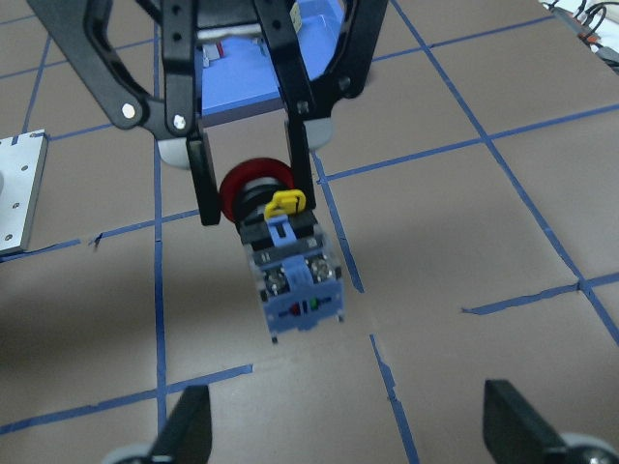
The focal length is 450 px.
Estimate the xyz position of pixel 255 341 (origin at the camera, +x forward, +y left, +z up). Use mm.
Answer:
(507, 63, -124)

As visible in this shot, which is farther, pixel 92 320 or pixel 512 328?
pixel 92 320

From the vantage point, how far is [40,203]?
0.682m

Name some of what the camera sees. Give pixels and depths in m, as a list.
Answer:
- button (289,280): 0.180 m

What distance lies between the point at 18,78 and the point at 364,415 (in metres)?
0.921

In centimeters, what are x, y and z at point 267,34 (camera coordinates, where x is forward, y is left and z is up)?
(19.0, 1.9, 8.4)

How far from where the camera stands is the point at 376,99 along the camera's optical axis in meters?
0.719

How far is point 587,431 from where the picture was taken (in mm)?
414

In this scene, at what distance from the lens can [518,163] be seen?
0.606 m

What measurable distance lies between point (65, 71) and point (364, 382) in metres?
0.834

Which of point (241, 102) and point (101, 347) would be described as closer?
point (101, 347)

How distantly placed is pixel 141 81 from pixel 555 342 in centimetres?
77.8

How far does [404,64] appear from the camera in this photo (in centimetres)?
76.0

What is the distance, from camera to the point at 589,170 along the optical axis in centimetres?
58.4

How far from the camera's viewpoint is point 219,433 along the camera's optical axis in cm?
45.5

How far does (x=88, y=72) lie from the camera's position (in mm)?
181

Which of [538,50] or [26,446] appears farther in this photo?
[538,50]

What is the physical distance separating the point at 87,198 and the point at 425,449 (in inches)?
22.40
